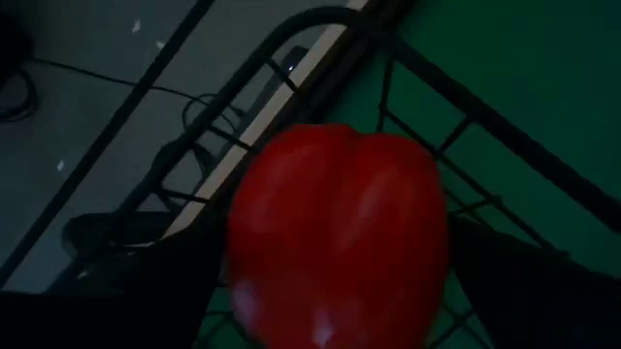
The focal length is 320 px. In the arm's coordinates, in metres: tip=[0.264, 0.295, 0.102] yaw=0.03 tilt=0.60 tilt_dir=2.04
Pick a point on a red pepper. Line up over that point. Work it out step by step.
Red pepper: at (338, 233)
Going straight down, the gripper lands at: (341, 231)
Error right in the image ~ 0.004 m
Error up in the image ~ -0.001 m
Image right, in the arm's axes = (cos(yaw), sin(yaw)) = (cos(0.03), sin(0.03)) = (1.000, 0.030)
Image up, in the arm's axes = (-sin(yaw), cos(yaw)) = (-0.030, 1.000)
Move = error right * image right + error up * image up = 0.004 * (1.000, 0.030) + (-0.001) * (-0.030, 1.000) = (0.004, -0.001) m
Goal = tip + move = (0.264, 0.295) + (0.004, -0.001) = (0.268, 0.294) m
Distance to move = sqrt(0.004**2 + (-0.001)**2) = 0.004 m
Lined up to begin with (within 0.02 m)? 0.004 < 0.02, so yes
